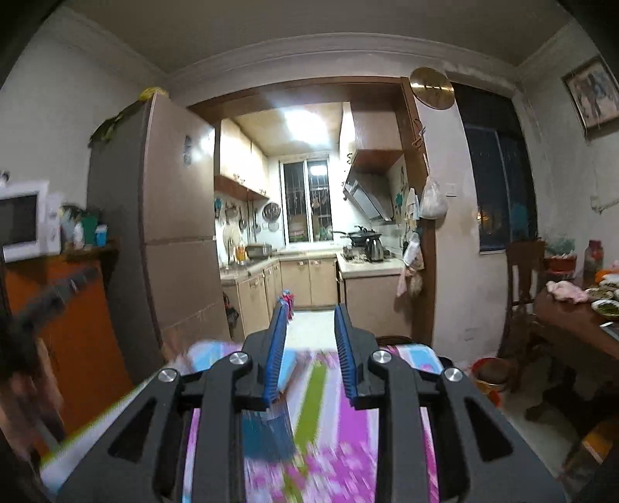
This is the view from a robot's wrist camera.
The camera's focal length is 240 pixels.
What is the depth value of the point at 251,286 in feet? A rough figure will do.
Depth: 7 feet.
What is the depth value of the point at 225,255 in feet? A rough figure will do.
Depth: 9 feet.
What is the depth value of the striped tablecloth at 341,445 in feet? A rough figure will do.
Depth: 1 foot.
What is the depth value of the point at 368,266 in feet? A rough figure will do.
Depth: 6 feet.
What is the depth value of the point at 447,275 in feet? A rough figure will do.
Depth: 4 feet.
